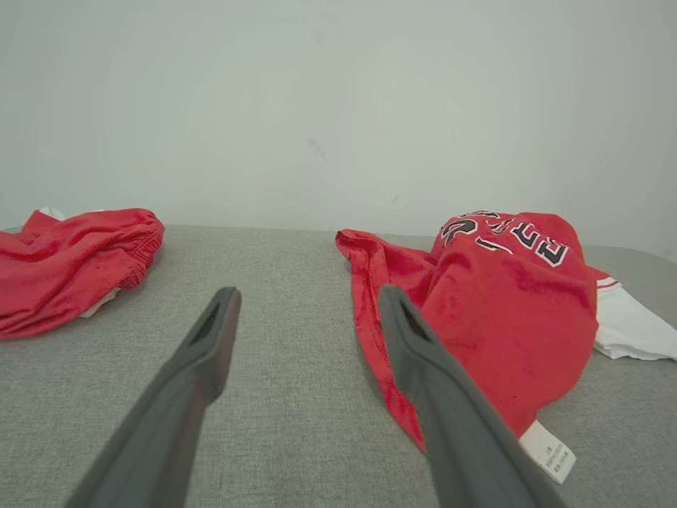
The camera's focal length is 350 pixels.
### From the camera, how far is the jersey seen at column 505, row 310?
approx. 28.4 cm

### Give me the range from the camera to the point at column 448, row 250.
approx. 30.3 cm

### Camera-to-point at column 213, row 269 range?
approx. 33.3 cm

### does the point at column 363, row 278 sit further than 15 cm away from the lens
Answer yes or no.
yes

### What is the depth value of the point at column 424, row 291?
approx. 31.4 cm

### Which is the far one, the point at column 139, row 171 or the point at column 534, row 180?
the point at column 534, row 180

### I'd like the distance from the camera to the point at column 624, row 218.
approx. 80.6 cm

